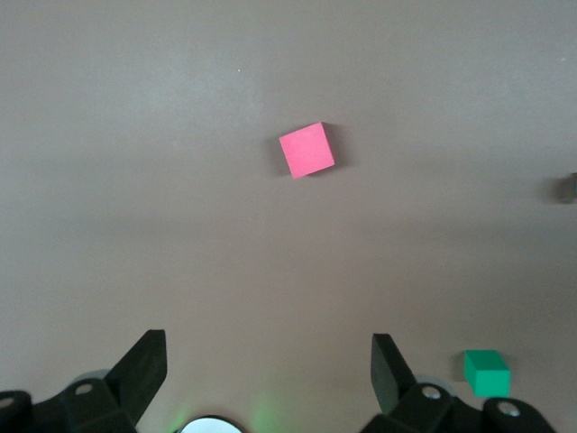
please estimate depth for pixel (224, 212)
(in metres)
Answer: 0.567 metres.
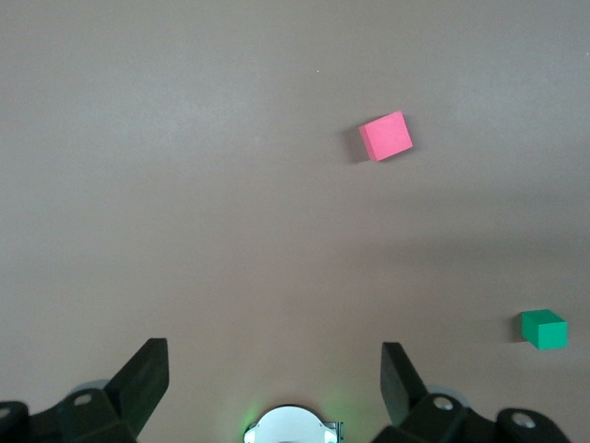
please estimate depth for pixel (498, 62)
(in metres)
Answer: 0.586 metres.
